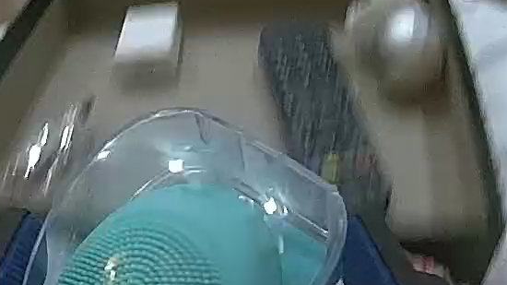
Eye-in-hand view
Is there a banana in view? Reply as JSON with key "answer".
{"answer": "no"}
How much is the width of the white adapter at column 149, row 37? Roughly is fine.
4 centimetres
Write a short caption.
A gripper with a teal ribbed pad hovers over a box holding a few small household items.
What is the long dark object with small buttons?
A remote control
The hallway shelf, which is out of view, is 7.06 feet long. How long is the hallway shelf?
The hallway shelf is 7.06 feet long.
